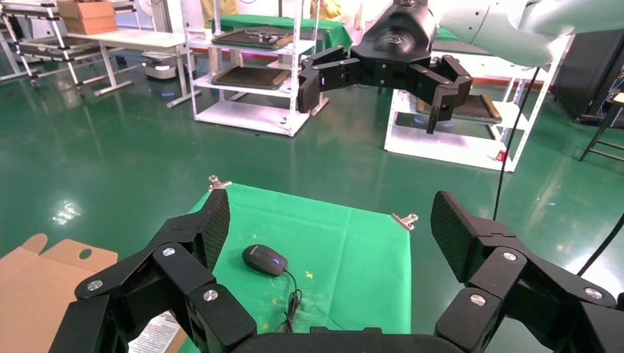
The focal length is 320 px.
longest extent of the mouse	10 centimetres
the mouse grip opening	5 centimetres
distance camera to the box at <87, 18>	271 centimetres
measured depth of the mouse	68 centimetres
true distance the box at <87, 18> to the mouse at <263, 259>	313 centimetres
